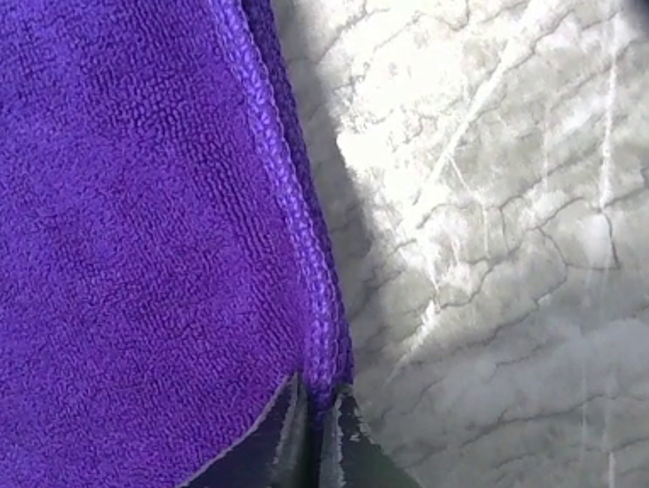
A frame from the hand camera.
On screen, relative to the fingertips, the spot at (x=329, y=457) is lower.
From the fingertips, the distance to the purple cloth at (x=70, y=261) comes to 6 cm.
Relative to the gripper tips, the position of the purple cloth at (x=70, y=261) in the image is higher.
